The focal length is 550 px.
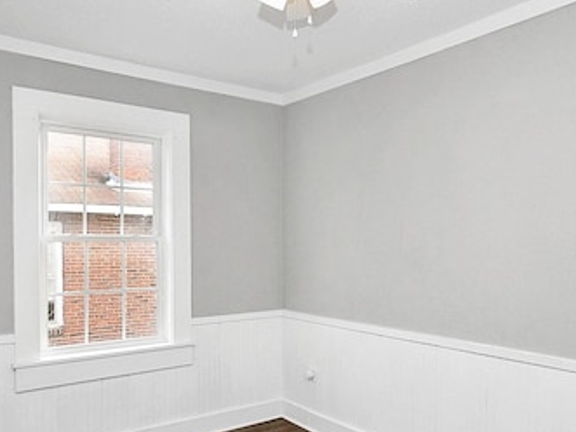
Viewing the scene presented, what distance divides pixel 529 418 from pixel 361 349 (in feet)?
4.46

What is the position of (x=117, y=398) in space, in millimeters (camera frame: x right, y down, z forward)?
(-1229, 1318, 3913)

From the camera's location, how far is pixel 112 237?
13.3 feet

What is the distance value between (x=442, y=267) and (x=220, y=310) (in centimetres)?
189

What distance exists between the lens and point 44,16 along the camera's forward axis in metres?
3.30

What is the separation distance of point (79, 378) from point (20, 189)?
1329 mm

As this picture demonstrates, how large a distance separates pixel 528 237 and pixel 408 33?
147 cm

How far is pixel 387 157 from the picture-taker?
391 cm

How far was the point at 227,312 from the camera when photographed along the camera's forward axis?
451 centimetres

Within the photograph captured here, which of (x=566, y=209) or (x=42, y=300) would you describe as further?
(x=42, y=300)

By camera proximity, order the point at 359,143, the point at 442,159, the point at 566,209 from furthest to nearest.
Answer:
the point at 359,143 → the point at 442,159 → the point at 566,209

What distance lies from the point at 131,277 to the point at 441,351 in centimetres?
230

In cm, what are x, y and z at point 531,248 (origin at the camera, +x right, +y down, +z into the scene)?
(133, 18, 298)

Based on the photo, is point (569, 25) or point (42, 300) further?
point (42, 300)

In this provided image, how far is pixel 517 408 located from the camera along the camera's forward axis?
118 inches

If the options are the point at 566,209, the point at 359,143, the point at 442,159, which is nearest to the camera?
the point at 566,209

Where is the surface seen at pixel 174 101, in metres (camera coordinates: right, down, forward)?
(-0.87, -0.87, 4.34)

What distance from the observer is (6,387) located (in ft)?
11.5

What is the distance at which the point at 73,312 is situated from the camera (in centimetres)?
390

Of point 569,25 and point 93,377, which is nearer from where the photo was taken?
point 569,25

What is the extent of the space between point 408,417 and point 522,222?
5.00 ft

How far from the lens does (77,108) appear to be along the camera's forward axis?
3.85m

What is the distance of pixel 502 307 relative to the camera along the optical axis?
10.2ft
